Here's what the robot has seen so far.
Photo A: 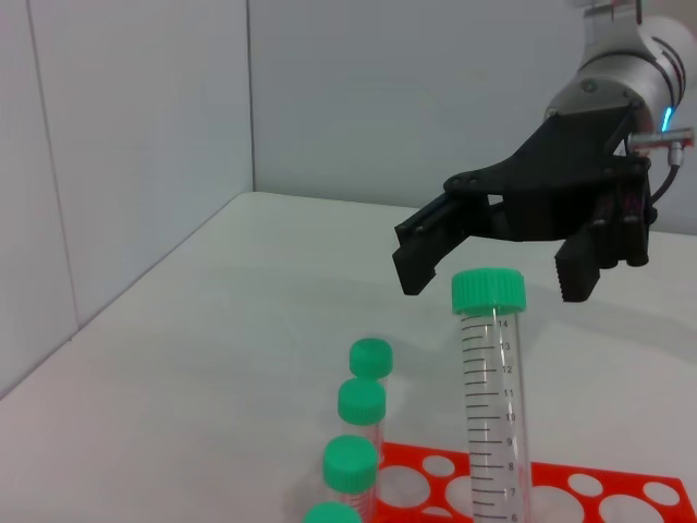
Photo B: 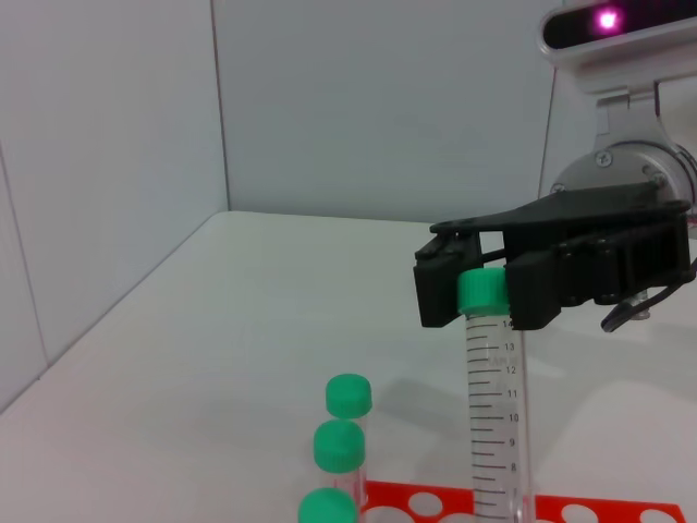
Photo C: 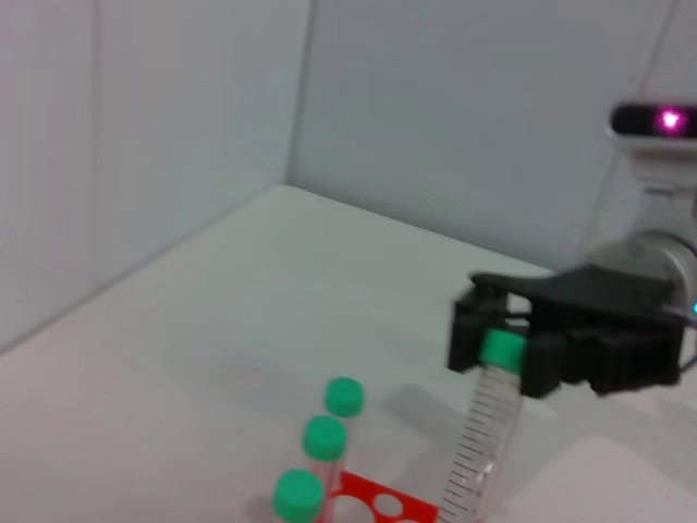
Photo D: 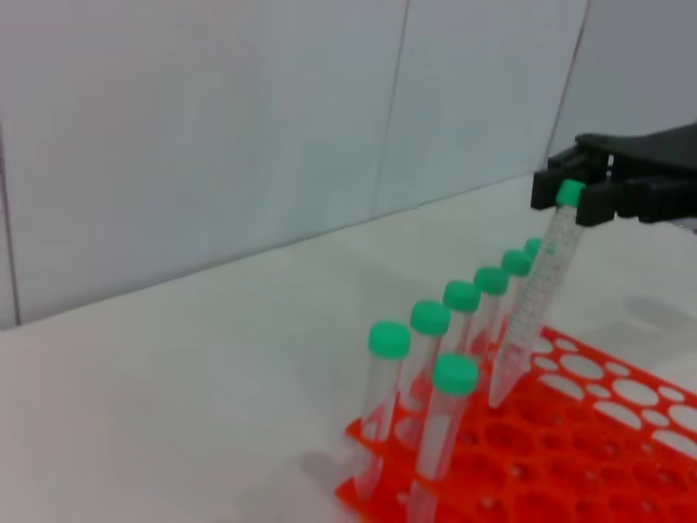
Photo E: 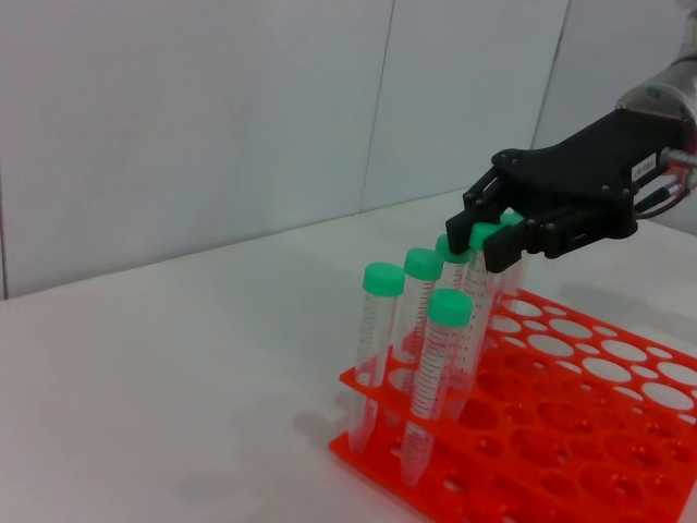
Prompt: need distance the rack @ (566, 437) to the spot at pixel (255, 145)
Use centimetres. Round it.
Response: ~38cm

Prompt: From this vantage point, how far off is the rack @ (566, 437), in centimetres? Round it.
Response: ~33cm

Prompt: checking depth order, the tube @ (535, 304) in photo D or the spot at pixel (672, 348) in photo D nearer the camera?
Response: the tube @ (535, 304) in photo D

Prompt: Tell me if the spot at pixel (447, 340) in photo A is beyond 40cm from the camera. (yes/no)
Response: yes

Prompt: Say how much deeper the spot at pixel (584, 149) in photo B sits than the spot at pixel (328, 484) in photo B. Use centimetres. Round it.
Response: ~48cm

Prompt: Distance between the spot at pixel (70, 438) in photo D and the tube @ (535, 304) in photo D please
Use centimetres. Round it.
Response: ~28cm

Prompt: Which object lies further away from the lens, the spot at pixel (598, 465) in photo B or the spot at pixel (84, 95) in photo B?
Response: the spot at pixel (84, 95) in photo B

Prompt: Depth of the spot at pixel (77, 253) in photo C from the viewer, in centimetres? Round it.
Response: ~52cm

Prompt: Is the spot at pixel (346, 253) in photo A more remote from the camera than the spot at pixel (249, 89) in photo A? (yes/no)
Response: no

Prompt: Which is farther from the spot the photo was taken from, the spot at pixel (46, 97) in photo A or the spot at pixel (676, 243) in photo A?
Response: the spot at pixel (676, 243) in photo A

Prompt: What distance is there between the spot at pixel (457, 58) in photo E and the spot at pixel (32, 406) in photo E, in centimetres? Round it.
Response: ~60cm

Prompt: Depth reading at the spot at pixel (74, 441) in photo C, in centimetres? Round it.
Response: ~42cm

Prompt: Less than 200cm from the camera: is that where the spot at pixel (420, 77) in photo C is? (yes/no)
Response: yes

